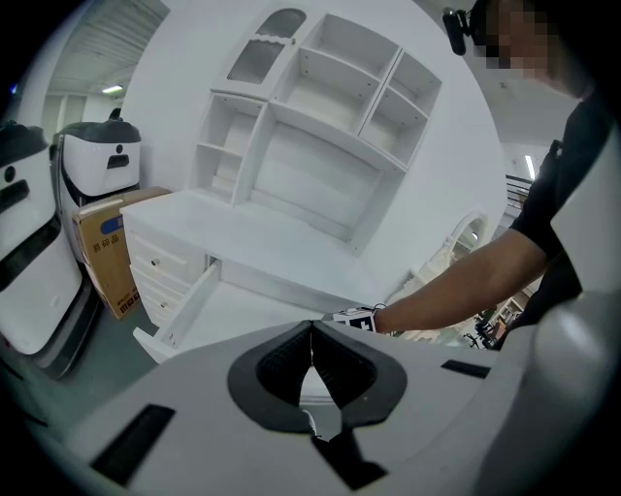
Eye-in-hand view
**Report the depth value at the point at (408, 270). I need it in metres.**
approximately 1.165 metres

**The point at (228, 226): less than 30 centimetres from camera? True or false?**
false

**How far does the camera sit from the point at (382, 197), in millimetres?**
approximately 729 millimetres

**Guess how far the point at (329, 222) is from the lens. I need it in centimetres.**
approximately 92.7 centimetres

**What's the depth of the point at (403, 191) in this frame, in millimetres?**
approximately 837 millimetres

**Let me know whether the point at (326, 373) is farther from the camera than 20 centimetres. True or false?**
false

